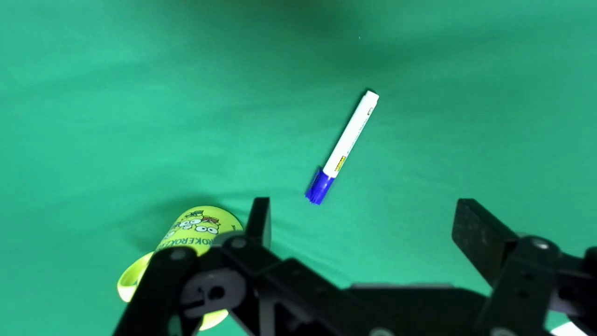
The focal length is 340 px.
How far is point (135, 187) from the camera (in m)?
0.373
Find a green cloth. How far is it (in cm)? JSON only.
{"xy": [179, 101], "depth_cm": 34.5}
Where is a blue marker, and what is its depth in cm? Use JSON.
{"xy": [326, 175], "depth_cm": 36.4}
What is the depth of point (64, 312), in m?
0.424
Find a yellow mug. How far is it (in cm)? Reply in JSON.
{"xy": [204, 222], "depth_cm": 34.8}
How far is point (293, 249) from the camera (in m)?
0.405
